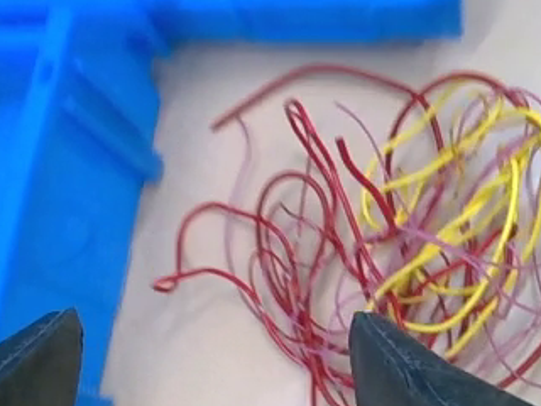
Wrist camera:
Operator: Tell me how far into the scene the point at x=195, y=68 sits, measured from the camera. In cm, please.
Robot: 39.7 cm
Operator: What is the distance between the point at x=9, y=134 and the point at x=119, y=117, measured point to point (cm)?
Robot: 12.4 cm
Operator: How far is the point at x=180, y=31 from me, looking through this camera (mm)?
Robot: 370 mm
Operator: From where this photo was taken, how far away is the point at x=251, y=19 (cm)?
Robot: 34.9 cm
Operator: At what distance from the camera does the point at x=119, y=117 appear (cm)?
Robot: 32.9 cm
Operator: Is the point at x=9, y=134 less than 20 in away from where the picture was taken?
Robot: Yes
